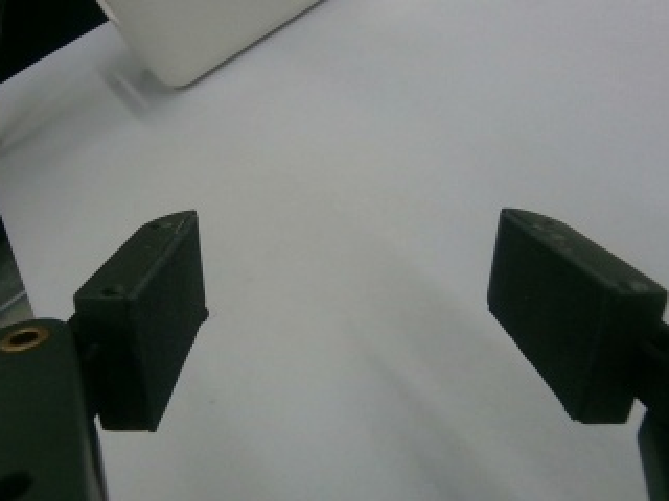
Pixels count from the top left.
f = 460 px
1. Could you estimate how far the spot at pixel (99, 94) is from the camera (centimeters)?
39
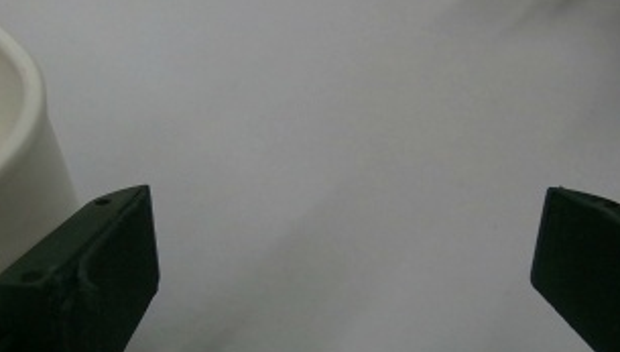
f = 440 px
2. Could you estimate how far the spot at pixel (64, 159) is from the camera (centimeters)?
17
